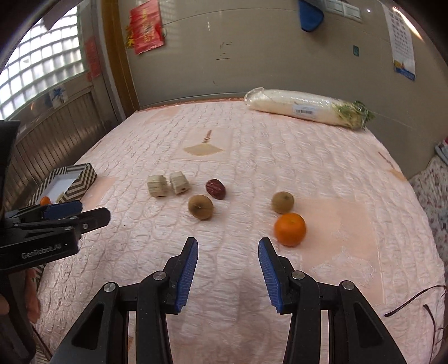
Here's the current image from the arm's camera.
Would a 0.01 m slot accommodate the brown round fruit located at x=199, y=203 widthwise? No.
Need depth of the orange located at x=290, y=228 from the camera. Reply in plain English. The range from the camera to the orange located at x=290, y=228 is 0.146 m.
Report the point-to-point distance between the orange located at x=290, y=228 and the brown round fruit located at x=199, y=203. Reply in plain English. Taking depth into account, the orange located at x=290, y=228 and the brown round fruit located at x=199, y=203 are 0.094 m apart.
